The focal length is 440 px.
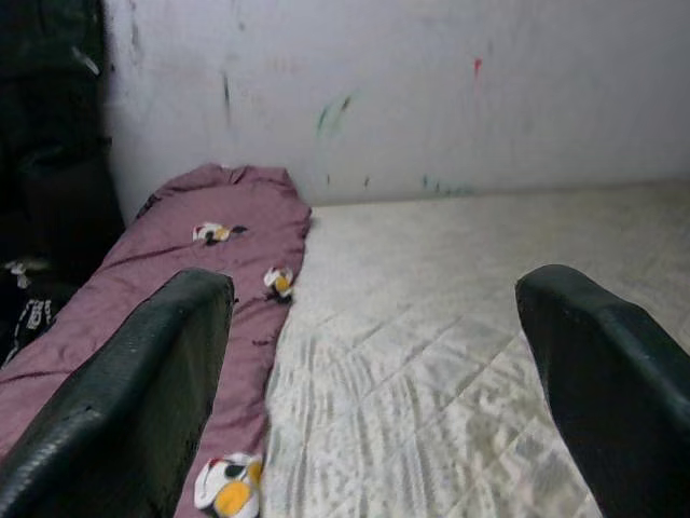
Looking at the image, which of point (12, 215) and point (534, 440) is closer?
point (534, 440)

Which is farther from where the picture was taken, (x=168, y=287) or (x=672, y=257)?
(x=672, y=257)

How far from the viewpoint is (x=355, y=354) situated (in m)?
0.689

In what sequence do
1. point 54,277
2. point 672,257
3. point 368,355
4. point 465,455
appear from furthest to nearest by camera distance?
point 54,277 → point 672,257 → point 368,355 → point 465,455

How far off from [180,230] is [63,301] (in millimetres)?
309

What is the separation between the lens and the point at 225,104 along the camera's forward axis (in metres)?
1.220

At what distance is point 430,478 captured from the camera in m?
0.489

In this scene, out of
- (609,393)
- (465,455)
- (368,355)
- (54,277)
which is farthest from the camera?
(54,277)

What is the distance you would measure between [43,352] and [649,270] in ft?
3.666

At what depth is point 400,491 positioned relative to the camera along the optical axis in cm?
47.7

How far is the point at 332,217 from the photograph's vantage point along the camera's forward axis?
1236 millimetres

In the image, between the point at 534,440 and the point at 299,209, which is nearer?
the point at 534,440

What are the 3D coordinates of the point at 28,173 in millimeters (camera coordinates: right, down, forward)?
(-672, -172, 920)

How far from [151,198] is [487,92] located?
99.6 cm

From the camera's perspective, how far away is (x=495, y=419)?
1.827 feet

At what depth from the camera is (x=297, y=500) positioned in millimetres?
476

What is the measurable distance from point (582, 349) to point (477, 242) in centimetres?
99.2

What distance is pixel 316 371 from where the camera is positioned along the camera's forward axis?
659 mm

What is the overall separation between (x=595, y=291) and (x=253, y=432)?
526 millimetres

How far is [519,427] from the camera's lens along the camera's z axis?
0.542 m

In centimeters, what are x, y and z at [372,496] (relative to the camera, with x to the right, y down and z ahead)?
(2.7, 26.3, 47.4)

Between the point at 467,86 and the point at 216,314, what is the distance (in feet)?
4.219

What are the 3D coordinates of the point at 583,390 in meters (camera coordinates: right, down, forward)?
(0.042, 0.024, 0.078)
